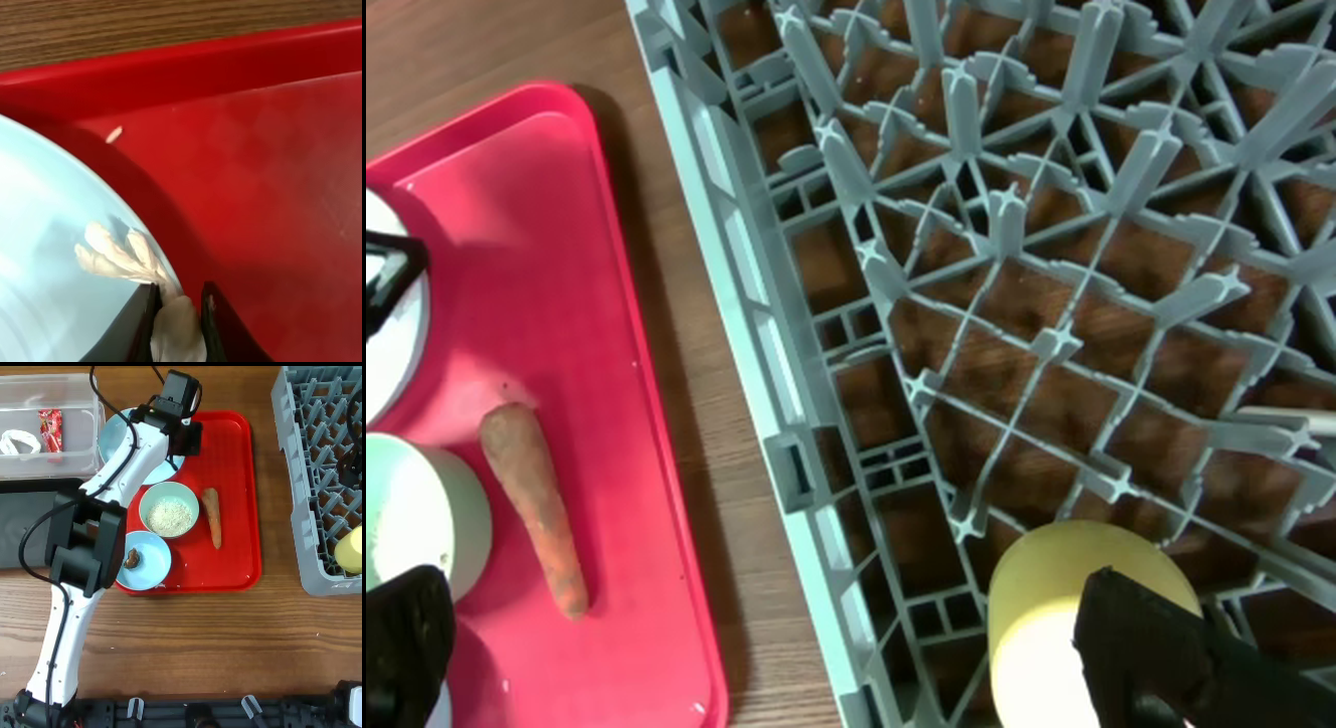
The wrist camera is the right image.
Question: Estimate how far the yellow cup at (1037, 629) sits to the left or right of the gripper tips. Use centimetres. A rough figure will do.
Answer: right by 8cm

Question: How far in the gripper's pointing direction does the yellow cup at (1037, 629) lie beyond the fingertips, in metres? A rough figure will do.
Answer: roughly 0.07m

